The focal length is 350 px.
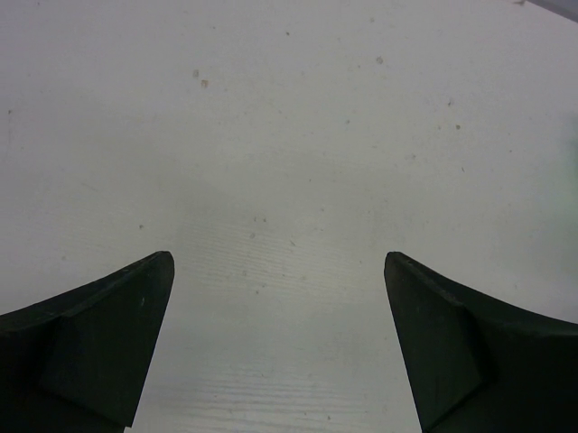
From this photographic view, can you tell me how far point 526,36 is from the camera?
440 millimetres

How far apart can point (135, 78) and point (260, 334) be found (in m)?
0.230

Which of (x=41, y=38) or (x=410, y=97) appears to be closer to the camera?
(x=41, y=38)

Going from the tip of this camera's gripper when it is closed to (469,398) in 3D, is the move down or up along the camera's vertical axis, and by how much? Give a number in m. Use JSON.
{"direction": "down", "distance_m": 0.017}

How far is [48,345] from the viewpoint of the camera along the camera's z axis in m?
0.074

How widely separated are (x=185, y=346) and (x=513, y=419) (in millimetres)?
230

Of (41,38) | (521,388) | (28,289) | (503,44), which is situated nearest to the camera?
(521,388)

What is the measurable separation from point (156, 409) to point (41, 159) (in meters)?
0.198

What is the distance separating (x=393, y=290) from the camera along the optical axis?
0.458ft

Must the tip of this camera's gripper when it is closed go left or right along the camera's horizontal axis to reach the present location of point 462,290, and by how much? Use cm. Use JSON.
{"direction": "right", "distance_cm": 5.5}

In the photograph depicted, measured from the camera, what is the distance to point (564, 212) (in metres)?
0.406

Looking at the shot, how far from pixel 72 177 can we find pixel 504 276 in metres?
0.405

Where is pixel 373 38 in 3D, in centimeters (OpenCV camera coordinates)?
(8.3, -19.1, 36.9)

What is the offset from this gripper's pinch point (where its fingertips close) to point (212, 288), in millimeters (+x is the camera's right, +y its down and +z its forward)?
(-55, 29, 122)

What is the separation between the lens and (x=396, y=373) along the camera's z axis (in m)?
0.299

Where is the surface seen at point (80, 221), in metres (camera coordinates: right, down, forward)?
(-0.155, 0.002, 0.253)

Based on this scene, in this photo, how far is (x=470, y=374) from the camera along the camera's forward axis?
0.262 ft

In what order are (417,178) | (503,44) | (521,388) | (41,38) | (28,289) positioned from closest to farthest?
(521,388) < (28,289) < (41,38) < (417,178) < (503,44)

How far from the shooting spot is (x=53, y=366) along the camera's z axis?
76mm

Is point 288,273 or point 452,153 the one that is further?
point 452,153

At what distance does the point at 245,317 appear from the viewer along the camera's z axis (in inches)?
10.73

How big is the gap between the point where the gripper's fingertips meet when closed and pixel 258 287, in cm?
13.7

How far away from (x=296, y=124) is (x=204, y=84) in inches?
3.44

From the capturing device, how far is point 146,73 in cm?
29.0

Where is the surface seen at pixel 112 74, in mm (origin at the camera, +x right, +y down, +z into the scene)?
(-147, -117, 281)

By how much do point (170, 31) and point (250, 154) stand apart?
130 millimetres
